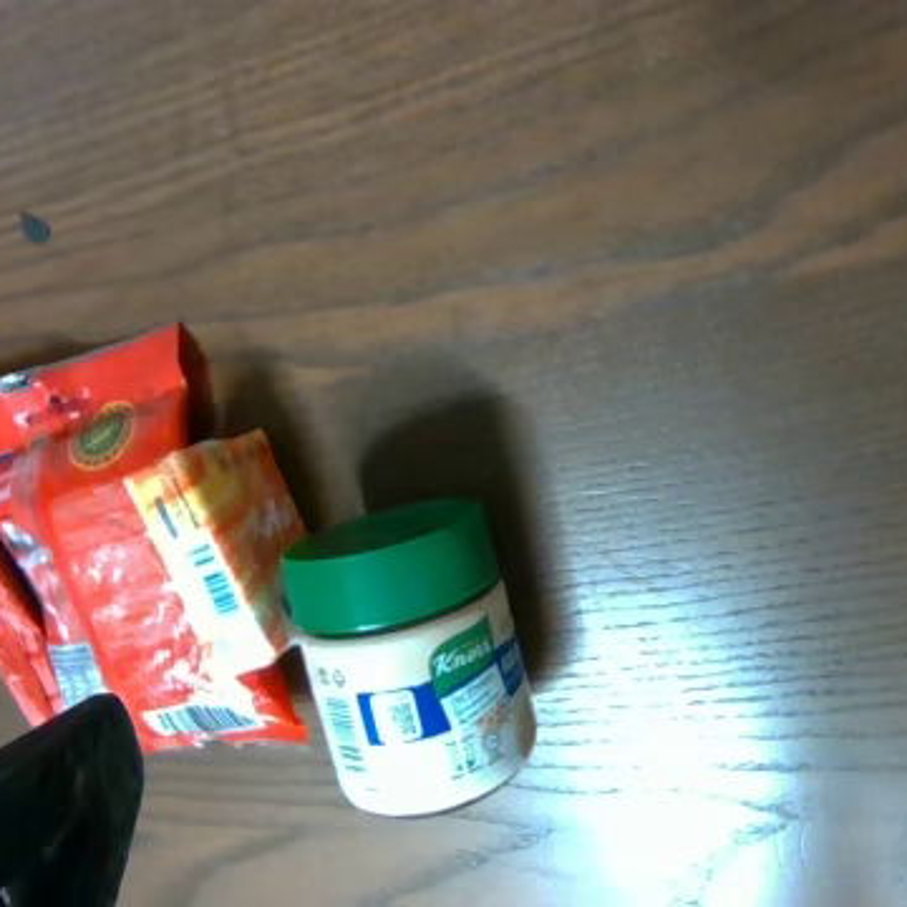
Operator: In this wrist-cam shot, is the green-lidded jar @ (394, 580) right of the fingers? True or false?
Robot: false
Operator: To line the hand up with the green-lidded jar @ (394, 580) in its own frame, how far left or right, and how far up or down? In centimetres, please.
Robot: Shift 4 centimetres to the left and 6 centimetres down.
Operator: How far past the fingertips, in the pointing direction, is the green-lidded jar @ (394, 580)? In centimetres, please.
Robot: I'd say 12 centimetres.
